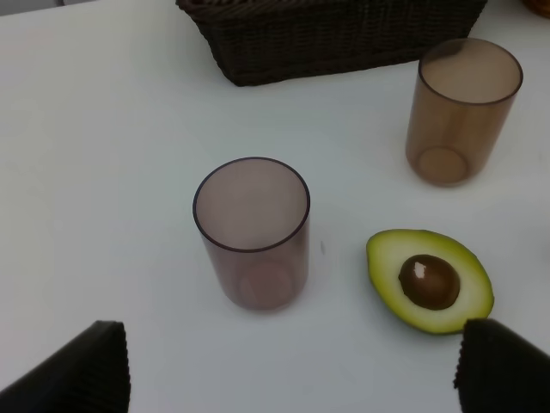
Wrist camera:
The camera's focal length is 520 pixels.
**Question:** Nearer to camera: the surface at (79, 48), or the halved avocado located at (429, 280)?
**Answer:** The halved avocado located at (429, 280) is closer to the camera.

**Question:** Nearer to camera: the surface at (357, 181), or the surface at (500, 348)?
**Answer:** The surface at (500, 348) is closer to the camera.

**Question:** Nearer to camera: the surface at (343, 156), or the surface at (526, 275)?
**Answer:** The surface at (526, 275) is closer to the camera.

**Question:** Has the surface at (522, 24) got more than 10 inches of space between it and the camera? Return a boolean.
**Answer:** True

**Question:** Tell me the distance from the viewpoint to the surface at (234, 96).
**Answer:** It's roughly 20.3 inches from the lens.

**Question:** Taking depth into account, what's the distance between the surface at (522, 24) and the halved avocado located at (429, 280)?
**Answer:** Just about 14.0 inches.

**Question:** How far apart, point to point, are the surface at (79, 48) and the surface at (234, 96)?
**Answer:** Somewhere around 7.5 inches.

**Question:** how far the surface at (357, 181) from the surface at (526, 275)
**Answer:** That's roughly 5.8 inches.

